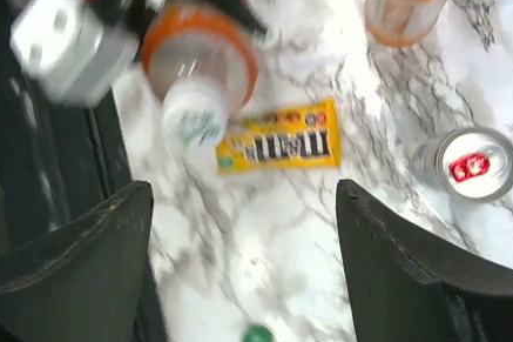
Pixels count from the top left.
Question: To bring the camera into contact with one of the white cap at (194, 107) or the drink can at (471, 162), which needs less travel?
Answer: the white cap

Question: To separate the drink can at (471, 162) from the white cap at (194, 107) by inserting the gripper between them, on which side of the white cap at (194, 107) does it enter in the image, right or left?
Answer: right

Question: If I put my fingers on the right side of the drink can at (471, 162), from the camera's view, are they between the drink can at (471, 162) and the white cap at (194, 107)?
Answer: no

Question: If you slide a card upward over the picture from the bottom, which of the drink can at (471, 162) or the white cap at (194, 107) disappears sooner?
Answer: the drink can

